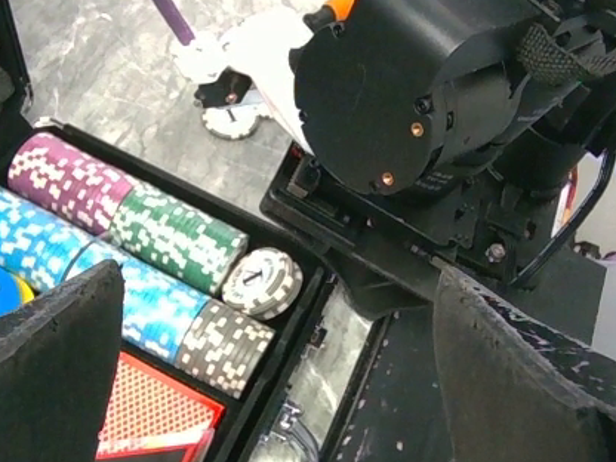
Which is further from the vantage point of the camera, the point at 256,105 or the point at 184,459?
the point at 256,105

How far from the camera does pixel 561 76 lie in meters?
0.21

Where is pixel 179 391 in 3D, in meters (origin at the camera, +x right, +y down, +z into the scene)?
(-0.063, 0.079, 0.319)

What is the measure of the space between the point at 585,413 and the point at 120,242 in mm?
311

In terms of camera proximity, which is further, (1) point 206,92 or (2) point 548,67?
(1) point 206,92

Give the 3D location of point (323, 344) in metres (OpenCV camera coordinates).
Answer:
(0.009, 0.066, 0.377)

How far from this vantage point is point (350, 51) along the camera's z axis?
0.19 m

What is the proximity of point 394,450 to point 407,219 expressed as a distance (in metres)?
0.14

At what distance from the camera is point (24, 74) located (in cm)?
36.1

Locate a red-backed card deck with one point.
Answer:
[157, 413]

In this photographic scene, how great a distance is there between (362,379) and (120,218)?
6.42 inches

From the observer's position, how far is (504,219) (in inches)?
16.91

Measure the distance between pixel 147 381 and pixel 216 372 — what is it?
1.38 inches

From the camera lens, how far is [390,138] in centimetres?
19.3

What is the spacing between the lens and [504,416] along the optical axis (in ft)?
0.32

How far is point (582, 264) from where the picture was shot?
44.0 cm

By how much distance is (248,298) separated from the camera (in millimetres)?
337

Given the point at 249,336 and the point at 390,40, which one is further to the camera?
the point at 249,336
